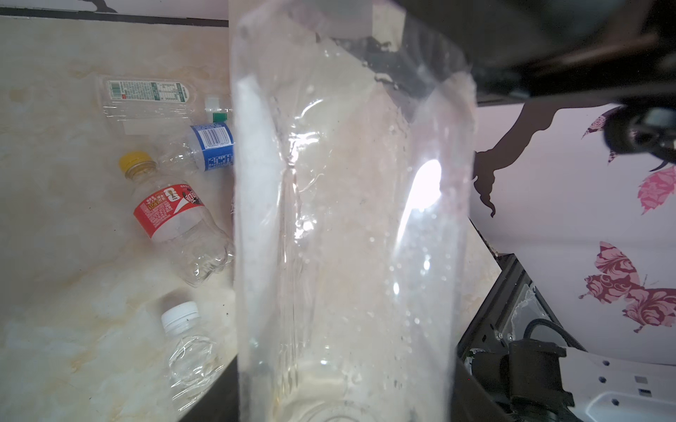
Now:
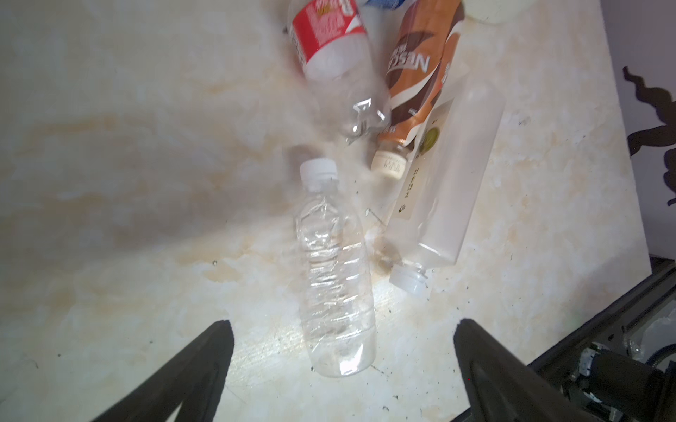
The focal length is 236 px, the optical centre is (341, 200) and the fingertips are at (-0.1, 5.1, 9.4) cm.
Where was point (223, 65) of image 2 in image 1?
[78, 257]
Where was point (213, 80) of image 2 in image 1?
[69, 272]
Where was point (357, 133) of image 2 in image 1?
[202, 277]
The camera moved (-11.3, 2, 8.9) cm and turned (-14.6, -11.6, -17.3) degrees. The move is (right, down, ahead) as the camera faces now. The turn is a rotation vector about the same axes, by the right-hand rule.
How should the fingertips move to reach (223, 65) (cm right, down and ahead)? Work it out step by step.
Match in image 1: (78, 257)
Lens distortion: small, but non-square pixels can throw off triangulation
Depth by eye ≈ 20.3 cm
Right of the camera ≈ -10.2 cm
Down from the camera ≈ -10.9 cm
From the fingertips = (right, down, depth) - fingertips = (-10.2, -10.9, 20.3) - (-0.1, 5.1, 9.4) = (-10.1, -16.0, 10.9) cm
Between the fingers? no
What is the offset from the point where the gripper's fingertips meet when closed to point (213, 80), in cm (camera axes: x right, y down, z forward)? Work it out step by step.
Match in image 1: (69, 272)
Lens distortion: small, but non-square pixels can throw off triangulation
Depth by eye ≈ 20.0 cm
Right of the camera ≈ -10.9 cm
Down from the camera ≈ -9.6 cm
From the fingertips = (right, down, depth) - fingertips = (-10.9, -9.6, 20.0) - (-0.1, 5.1, 9.4) = (-10.8, -14.7, 10.6) cm
Between the fingers? no
